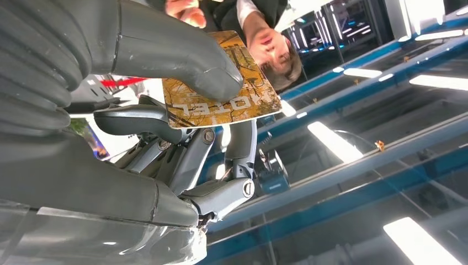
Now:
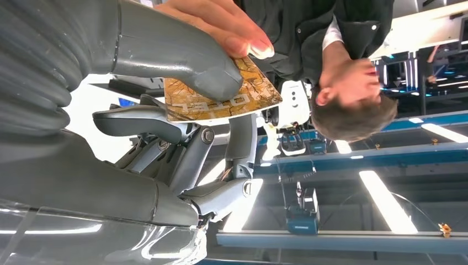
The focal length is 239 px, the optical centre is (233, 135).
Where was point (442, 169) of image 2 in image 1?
[368, 102]
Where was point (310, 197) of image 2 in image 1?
[274, 158]
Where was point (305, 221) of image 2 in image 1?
[276, 180]
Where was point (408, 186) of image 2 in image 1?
[347, 124]
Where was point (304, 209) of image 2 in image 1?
[272, 170]
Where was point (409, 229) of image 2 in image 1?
[356, 155]
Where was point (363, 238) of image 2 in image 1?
[326, 176]
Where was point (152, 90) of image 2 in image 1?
[101, 102]
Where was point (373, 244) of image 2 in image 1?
[335, 177]
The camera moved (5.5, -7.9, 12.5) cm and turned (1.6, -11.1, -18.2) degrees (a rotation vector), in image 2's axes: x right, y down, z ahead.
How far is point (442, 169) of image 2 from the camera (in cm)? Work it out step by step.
Same point in image 1: (368, 102)
Lens distortion: small
Corrected for the turn = (368, 102) rotated by (-1.6, 11.1, 18.2) degrees = (440, 163)
Disparity in y = 163 - 169 = -6 px, too small to triangulate
Depth by eye ≈ 323.7 cm
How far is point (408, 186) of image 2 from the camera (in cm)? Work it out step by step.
Same point in image 1: (347, 124)
Lens distortion: small
Corrected for the turn = (347, 124) rotated by (-1.6, 11.1, 18.2) degrees = (406, 178)
Disparity in y = 178 - 186 = -8 px, too small to triangulate
Depth by eye ≈ 313.8 cm
